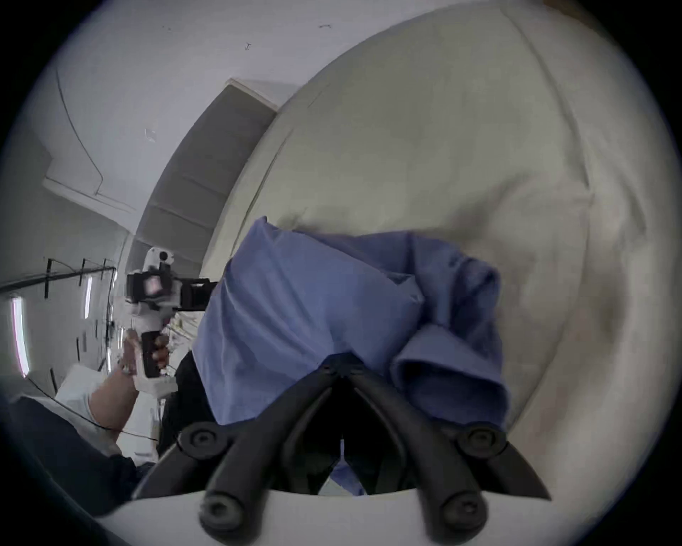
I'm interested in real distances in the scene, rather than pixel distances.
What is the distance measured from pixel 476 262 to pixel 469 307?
22 millimetres

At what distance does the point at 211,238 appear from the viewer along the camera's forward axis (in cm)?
76.5

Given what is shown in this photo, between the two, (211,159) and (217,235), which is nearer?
(217,235)

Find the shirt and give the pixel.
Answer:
(313,303)

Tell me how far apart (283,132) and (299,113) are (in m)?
0.069

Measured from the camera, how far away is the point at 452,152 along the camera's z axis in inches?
4.27

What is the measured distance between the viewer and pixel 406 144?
13.9cm

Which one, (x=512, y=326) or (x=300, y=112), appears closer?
(x=512, y=326)

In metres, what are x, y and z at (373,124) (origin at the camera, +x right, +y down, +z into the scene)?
(0.035, -0.161, 0.179)

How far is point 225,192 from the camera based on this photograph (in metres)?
0.789

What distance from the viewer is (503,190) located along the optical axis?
8.1 centimetres

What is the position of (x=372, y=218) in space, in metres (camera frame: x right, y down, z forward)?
(0.023, -0.040, 0.142)

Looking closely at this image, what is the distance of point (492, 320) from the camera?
0.248ft

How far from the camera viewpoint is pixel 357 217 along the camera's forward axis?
6.02 inches

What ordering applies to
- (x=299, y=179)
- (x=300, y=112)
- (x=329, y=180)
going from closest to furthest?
(x=329, y=180) < (x=299, y=179) < (x=300, y=112)

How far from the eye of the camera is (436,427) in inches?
1.87

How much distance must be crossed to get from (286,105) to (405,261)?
112.3 cm

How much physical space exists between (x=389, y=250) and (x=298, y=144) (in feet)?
1.038
